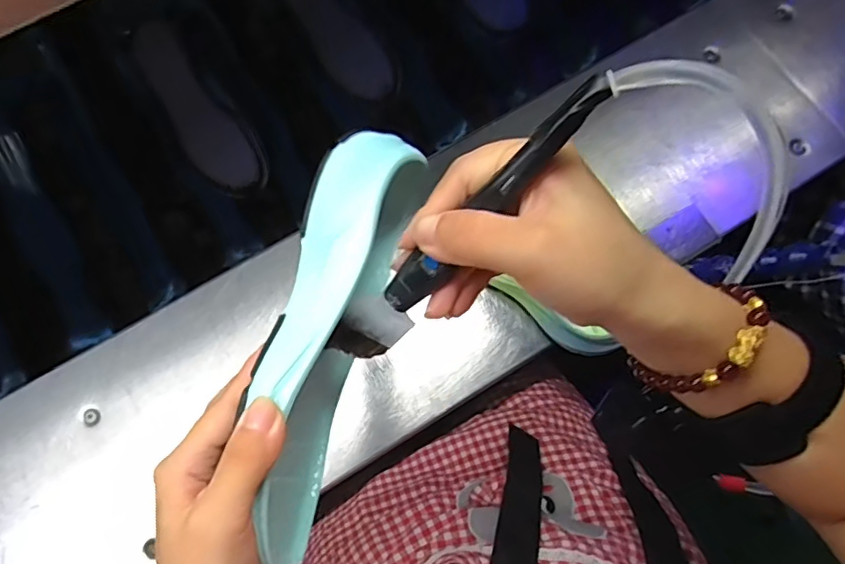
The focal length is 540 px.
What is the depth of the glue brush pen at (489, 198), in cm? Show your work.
Edges: (610, 86), (390, 308)
Actual size parallel to the image plane ≈ 13.4 cm
Size in pixels = sqrt((610 - 390)^2 + (308 - 86)^2) = 313 px
Distance from the camera = focal length * actual size / size in pixels = 540 * 13.4 / 313 = 23.1 cm
